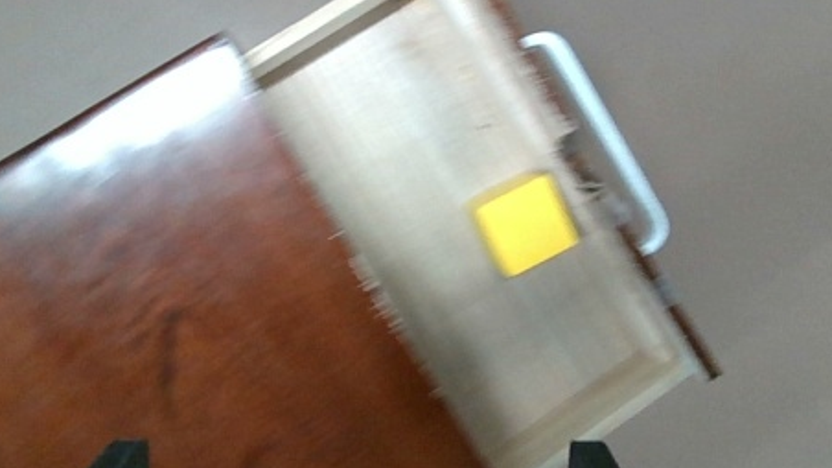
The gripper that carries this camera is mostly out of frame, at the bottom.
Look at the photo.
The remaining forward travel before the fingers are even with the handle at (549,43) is 31.3 cm.
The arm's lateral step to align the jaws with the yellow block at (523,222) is 8.5 cm right.
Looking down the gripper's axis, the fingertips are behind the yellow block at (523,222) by 29.5 cm.
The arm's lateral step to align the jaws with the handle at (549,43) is 10.4 cm right.
